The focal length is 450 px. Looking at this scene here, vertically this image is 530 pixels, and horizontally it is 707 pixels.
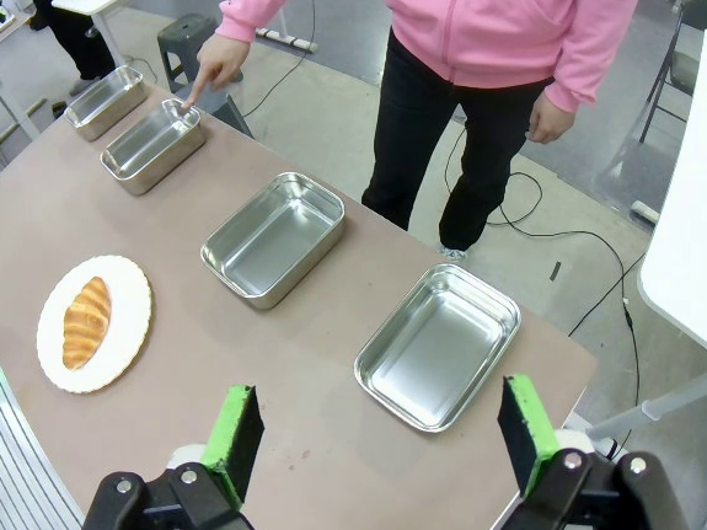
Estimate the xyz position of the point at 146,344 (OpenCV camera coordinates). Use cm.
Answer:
(-29.2, 11.2, 57.6)

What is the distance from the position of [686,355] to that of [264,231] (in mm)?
1581

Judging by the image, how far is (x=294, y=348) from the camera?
556 millimetres

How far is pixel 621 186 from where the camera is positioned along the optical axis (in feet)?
5.679

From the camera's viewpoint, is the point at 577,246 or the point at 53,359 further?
the point at 577,246

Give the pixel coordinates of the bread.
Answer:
[86, 320]

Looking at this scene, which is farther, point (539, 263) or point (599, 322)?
point (539, 263)

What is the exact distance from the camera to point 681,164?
0.671 meters

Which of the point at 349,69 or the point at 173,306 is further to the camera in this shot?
the point at 349,69

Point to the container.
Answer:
[155,146]

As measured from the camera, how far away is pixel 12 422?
0.671m

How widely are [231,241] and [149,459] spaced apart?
322mm

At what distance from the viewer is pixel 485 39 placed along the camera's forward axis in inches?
26.60

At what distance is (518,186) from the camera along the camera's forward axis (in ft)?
5.836

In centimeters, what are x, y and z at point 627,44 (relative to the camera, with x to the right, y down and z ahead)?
(180.7, -146.2, 228.9)

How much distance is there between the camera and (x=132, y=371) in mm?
557

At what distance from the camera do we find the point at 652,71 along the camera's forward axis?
214.1cm

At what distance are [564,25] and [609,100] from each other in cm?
184.0

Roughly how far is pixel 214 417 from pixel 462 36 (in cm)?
71.3
